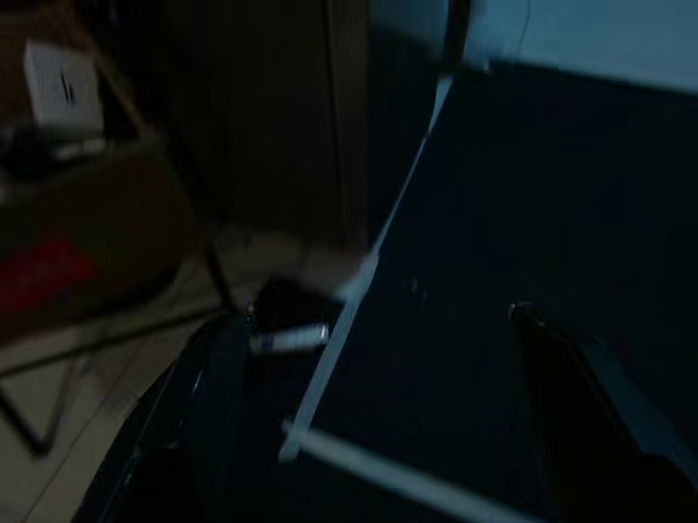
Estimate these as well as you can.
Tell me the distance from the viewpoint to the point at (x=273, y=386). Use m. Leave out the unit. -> 0.830
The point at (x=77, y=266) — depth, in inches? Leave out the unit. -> 18.7
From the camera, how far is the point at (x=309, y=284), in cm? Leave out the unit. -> 94.6
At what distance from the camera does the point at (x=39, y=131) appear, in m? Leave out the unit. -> 0.551
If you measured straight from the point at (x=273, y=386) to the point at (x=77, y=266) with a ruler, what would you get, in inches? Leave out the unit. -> 17.7
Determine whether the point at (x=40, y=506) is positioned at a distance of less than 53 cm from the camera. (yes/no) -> no
